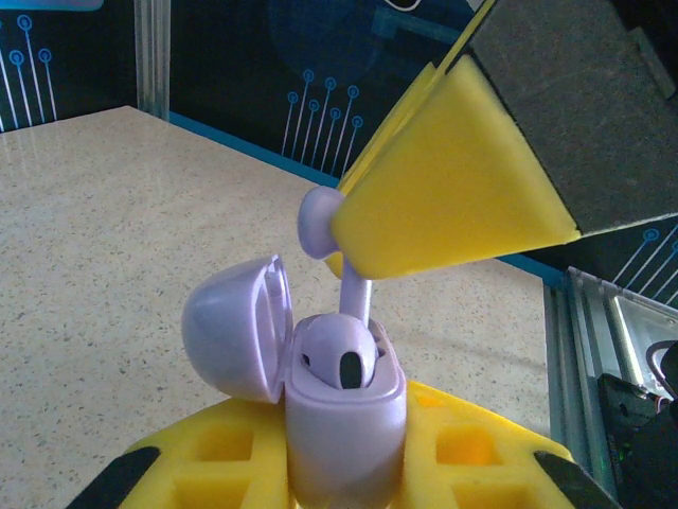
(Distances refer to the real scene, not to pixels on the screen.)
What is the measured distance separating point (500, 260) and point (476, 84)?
1.841 ft

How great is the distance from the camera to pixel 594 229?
2.67 inches

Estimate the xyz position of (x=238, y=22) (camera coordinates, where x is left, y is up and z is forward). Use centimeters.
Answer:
(15.0, 34.6, 61.4)

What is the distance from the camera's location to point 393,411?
62 mm

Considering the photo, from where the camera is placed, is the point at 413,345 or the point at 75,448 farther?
the point at 413,345

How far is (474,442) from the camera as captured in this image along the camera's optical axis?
6.7cm

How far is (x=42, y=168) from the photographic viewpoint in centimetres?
48.0

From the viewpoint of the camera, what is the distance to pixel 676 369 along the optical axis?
0.948ft

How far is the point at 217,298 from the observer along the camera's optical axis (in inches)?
2.52

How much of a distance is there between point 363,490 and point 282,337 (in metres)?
0.029

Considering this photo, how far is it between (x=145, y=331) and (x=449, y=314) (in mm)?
298

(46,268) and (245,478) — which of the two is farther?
(46,268)

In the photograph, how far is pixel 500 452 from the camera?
6.1cm

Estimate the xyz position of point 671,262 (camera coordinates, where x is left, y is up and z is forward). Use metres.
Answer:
(-0.439, -0.011, 0.539)

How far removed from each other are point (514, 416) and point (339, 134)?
17.95 inches

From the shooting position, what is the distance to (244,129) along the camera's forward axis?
696mm

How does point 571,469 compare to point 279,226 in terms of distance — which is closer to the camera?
point 571,469

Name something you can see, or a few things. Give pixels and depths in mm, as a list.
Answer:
- lavender charging case (344, 419): 59 mm
